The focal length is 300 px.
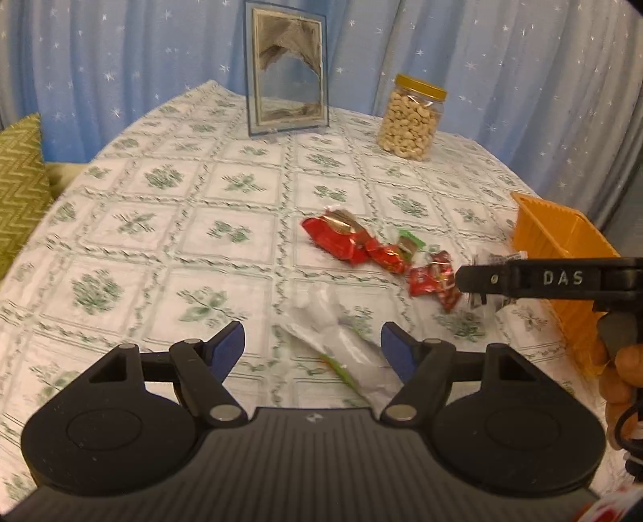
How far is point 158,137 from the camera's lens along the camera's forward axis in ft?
1.293

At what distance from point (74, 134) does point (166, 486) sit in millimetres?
1096

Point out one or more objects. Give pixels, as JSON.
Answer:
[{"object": "clear packet", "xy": [338, 341]}]

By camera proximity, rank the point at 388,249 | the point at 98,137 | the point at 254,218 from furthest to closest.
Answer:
the point at 98,137 → the point at 254,218 → the point at 388,249

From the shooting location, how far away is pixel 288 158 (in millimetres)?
391

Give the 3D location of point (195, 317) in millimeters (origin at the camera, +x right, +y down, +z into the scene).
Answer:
(-82, 44, 195)

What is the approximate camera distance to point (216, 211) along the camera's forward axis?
285mm

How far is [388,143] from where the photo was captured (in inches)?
19.06

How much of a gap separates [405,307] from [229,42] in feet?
2.339

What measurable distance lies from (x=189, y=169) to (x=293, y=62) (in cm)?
24.3

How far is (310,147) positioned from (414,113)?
18.4 cm

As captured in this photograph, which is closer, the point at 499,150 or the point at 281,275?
the point at 281,275

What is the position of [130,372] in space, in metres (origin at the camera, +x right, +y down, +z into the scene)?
(-0.053, 0.034, 0.070)

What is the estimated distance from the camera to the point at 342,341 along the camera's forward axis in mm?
192

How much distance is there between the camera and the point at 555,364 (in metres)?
0.204

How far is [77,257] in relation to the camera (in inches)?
8.14

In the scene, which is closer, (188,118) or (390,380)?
(390,380)

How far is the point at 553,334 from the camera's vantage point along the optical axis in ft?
0.764
